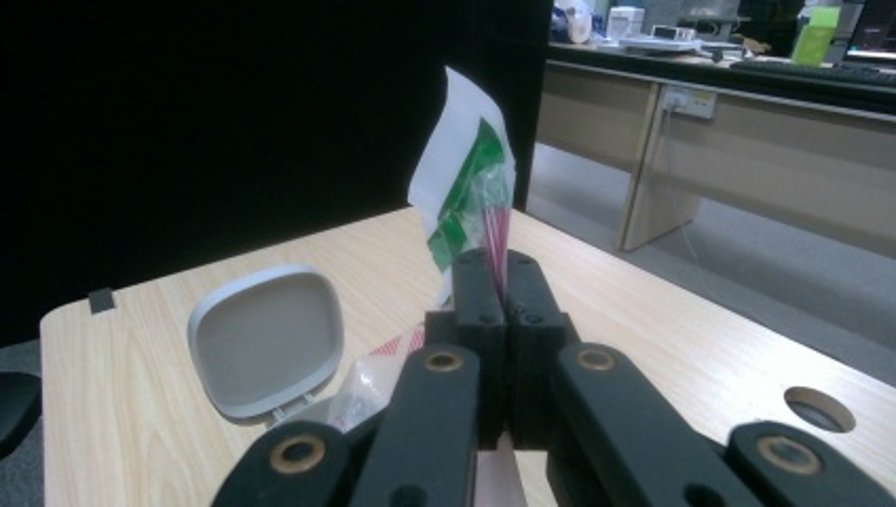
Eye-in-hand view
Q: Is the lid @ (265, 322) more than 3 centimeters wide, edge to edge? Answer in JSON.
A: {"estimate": true}
